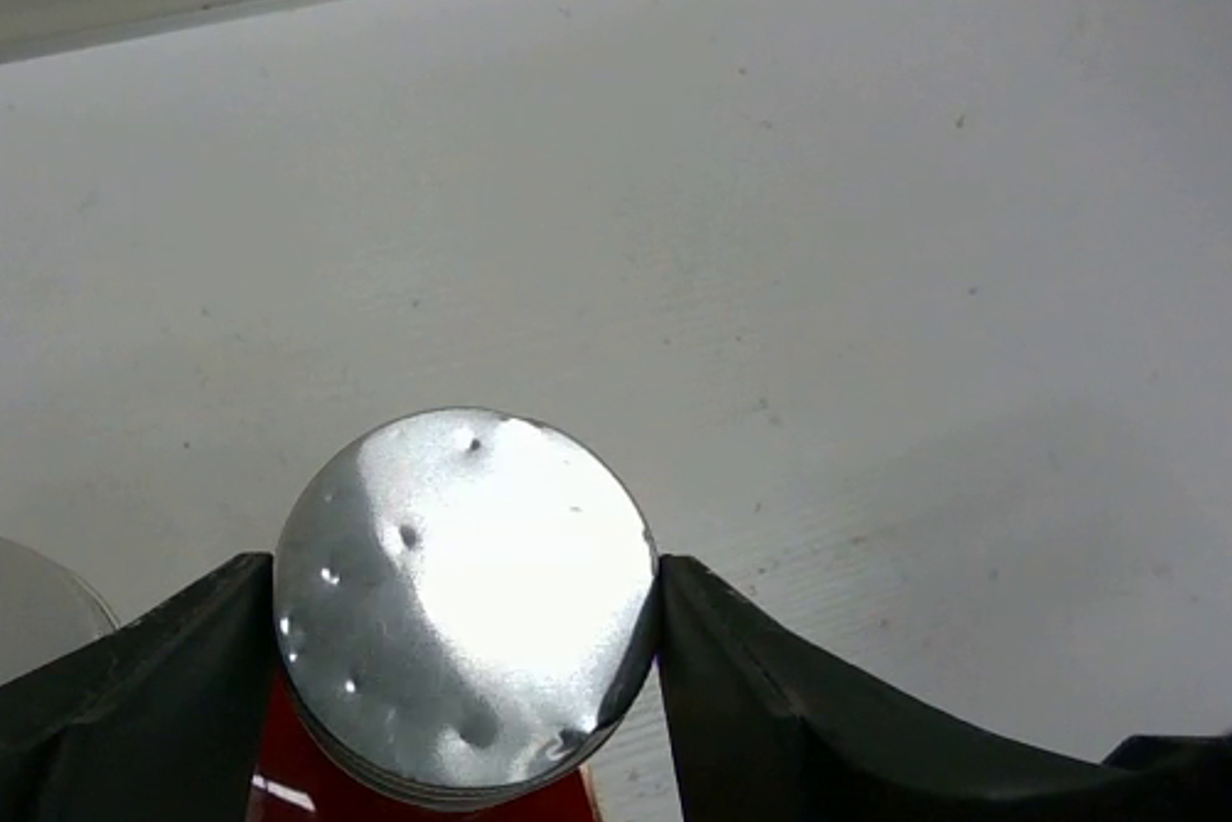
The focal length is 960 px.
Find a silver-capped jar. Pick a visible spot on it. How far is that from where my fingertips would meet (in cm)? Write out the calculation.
Where the fingertips would meet: at (465, 578), depth ≈ 14.9 cm
Silver-capped jar: at (468, 562), depth ≈ 13.8 cm
Forward = object depth − fingertip depth = 13.8 − 14.9 = -1.1 cm
Right of the fingertips ≈ 0.1 cm
Down from the fingertips ≈ -0.4 cm
Total distance = √(forward² + right² + down²) = √((-1.1)² + 0.1² + (-0.4)²) = 1.2 cm
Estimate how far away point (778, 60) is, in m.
0.420
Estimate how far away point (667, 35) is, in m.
0.421
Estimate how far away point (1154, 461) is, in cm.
34.8
